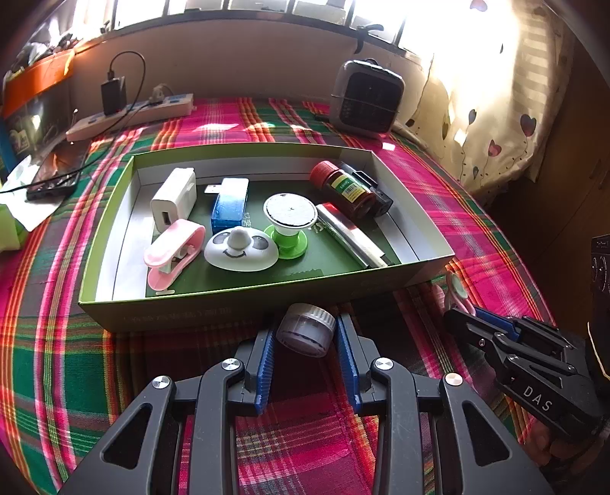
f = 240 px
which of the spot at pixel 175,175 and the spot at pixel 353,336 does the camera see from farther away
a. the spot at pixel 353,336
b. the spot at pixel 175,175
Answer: b
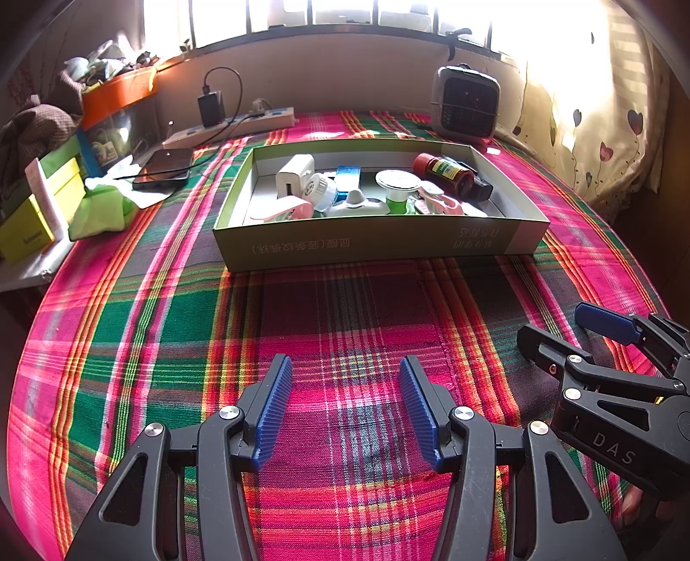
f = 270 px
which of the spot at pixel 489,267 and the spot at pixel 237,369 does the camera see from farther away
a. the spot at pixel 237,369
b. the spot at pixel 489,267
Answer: b
